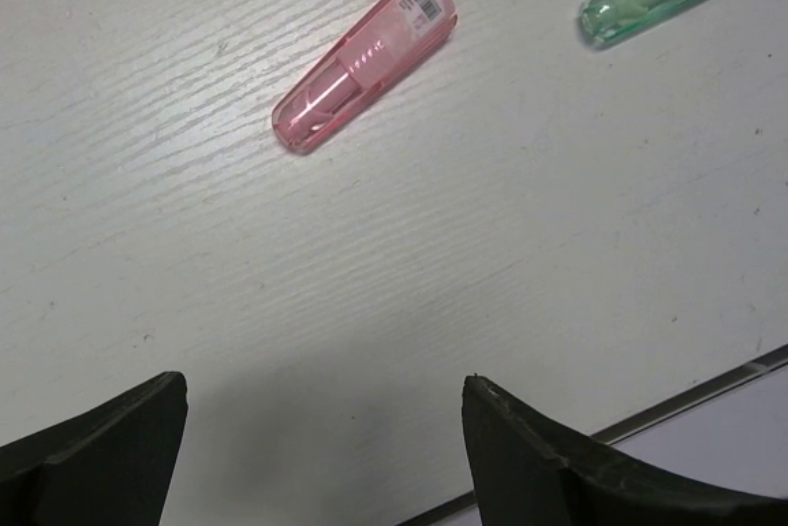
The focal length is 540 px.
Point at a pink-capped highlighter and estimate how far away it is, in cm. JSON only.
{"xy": [407, 26], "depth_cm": 20.7}
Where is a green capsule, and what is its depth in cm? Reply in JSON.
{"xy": [613, 17], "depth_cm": 21.4}
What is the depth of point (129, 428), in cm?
11.1
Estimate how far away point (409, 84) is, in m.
0.222
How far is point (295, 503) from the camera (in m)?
0.255
